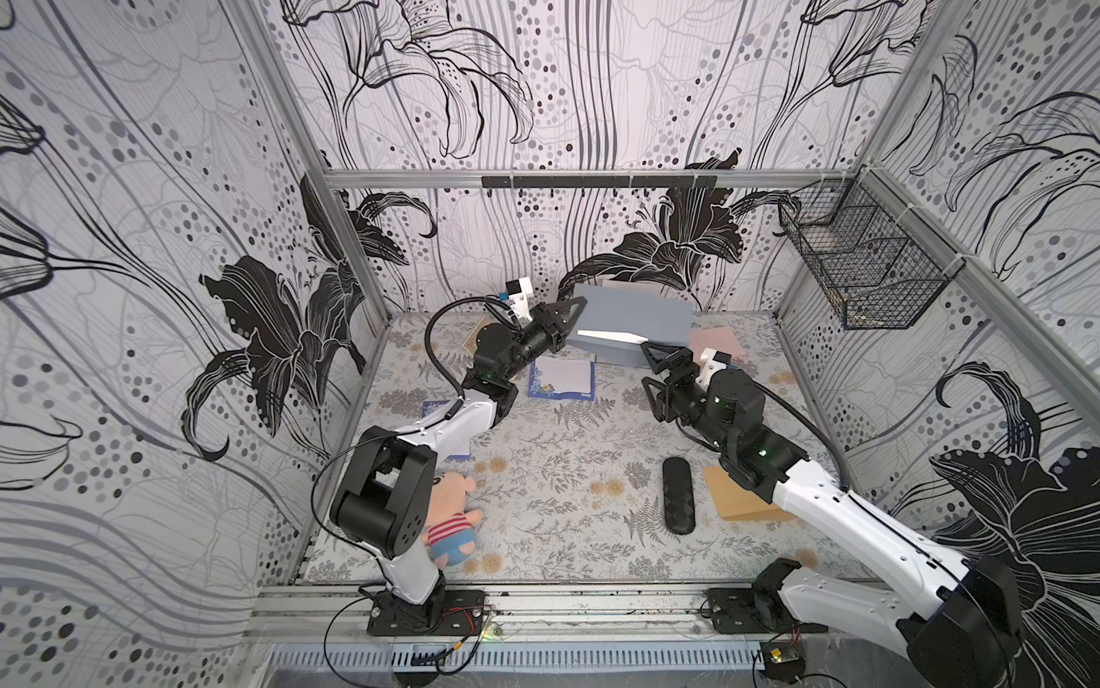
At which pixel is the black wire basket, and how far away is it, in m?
(865, 247), 0.912 m
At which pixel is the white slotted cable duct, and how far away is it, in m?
(279, 653), 0.721 m
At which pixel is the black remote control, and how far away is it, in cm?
(676, 470), 90.7 cm
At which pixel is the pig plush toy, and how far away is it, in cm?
(448, 536), 78.1 cm
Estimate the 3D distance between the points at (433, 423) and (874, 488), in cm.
94.0
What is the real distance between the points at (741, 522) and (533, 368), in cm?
58.6
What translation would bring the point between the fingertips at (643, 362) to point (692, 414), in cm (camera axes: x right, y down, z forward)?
5.2, 7.5, -11.4
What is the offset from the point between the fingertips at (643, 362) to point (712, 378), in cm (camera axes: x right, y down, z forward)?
6.0, 1.8, -17.5
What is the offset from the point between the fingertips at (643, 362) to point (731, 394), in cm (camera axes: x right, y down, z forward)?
7.7, 3.7, -19.8
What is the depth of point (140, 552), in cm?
56.3
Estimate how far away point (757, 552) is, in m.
0.817
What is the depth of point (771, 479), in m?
0.526
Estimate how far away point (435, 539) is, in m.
0.781
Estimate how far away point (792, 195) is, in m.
0.979
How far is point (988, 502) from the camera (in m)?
0.662
